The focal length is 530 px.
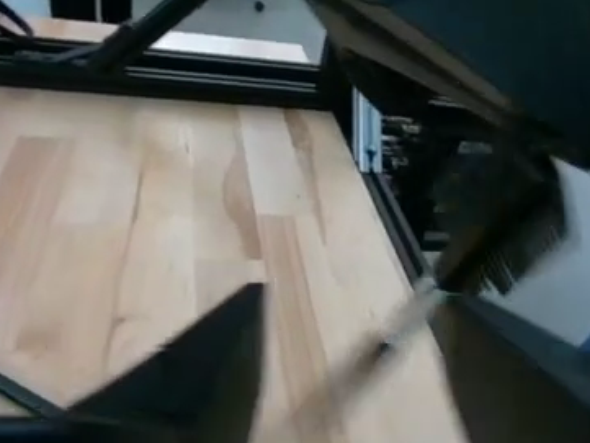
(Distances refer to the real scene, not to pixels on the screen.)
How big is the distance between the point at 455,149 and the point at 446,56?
52.7 centimetres

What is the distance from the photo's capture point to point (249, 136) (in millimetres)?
474

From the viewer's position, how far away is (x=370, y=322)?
12.63 inches

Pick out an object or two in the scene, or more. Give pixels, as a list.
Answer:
- brush (409,317)

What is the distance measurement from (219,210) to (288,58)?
30.3 centimetres

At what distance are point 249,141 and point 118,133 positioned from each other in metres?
0.109

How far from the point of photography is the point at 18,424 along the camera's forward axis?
0.036m

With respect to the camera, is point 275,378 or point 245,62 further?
point 245,62

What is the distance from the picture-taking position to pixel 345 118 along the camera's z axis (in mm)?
514

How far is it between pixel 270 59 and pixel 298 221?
9.78 inches

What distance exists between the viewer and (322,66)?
1.686ft

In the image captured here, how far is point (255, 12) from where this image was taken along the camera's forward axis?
3.409m

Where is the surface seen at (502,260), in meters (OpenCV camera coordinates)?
(0.038, 0.007, 0.096)

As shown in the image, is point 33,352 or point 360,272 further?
point 360,272

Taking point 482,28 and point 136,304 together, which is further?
point 136,304

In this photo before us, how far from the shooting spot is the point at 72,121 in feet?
1.456

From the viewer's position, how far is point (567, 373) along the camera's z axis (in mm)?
67

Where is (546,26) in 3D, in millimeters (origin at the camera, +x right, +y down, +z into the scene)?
(34, -26, 69)
